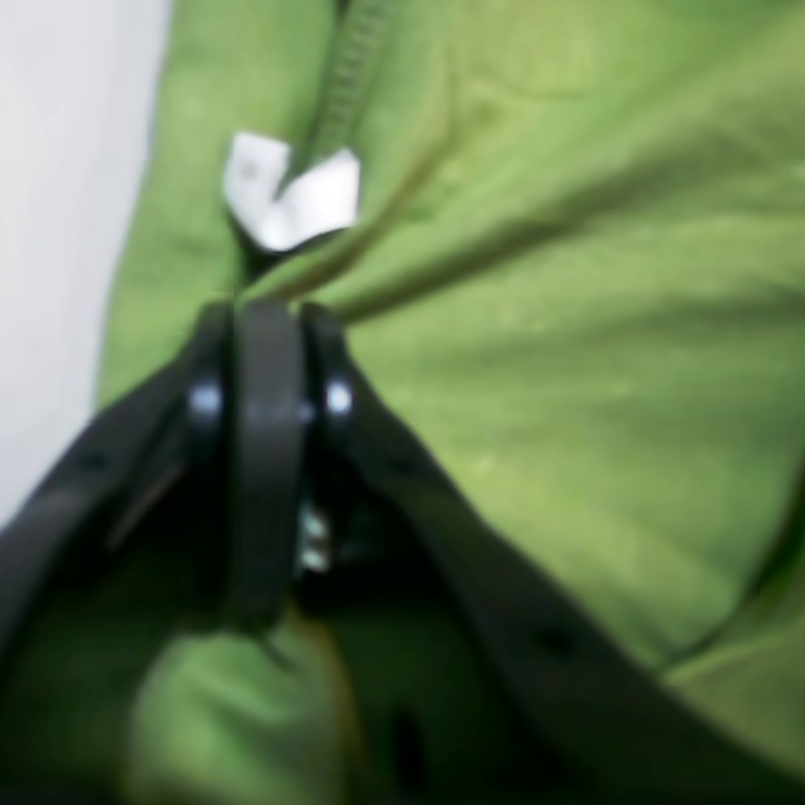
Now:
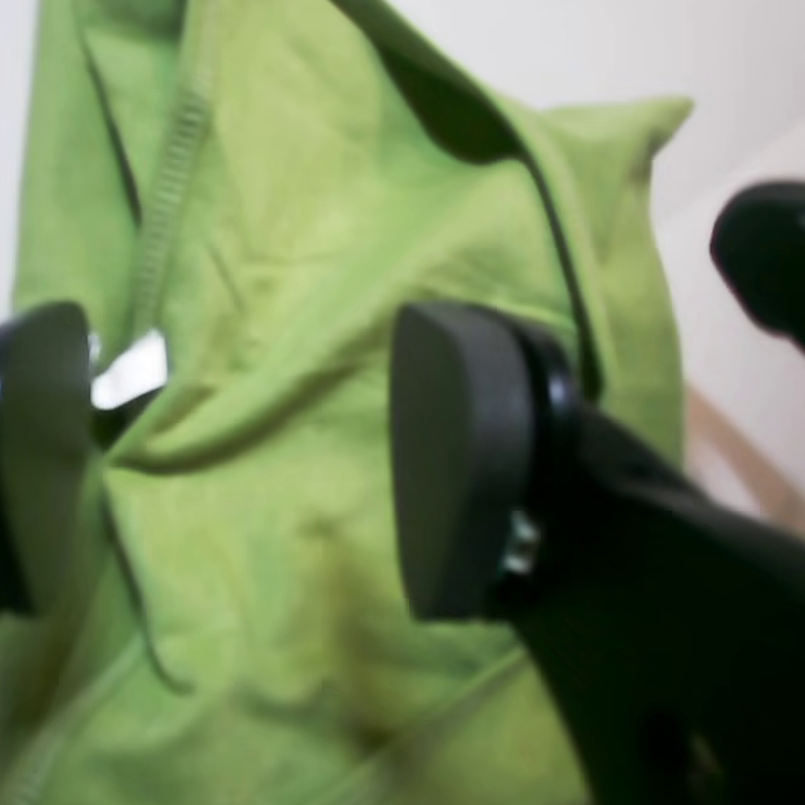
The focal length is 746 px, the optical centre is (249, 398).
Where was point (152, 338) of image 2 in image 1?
[341, 163]
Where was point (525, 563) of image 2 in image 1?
on the gripper
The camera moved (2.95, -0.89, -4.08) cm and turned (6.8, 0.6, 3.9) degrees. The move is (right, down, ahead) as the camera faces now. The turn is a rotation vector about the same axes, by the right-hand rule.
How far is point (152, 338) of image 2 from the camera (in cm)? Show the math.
In image 1: (341, 163)
Lens distortion: small
Corrected for the turn = (341, 163) rotated by (-6.8, -0.6, -3.9) degrees = (318, 252)
Disparity in x = 318 - 152 = 166 px
Pixels from centre = 318 - 249 = 69 px
Depth = (focal length · move right - pixels from centre · move ahead) / disparity = (746 · 2.95 - 69 · (-4.08)) / 166 = (2200.7 - (-281.52)) / 166 = 2482.22 / 166 = 15.0 cm
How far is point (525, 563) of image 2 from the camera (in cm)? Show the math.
In image 1: it moves with the camera, so can't triangulate
Depth ≈ 8.3 cm
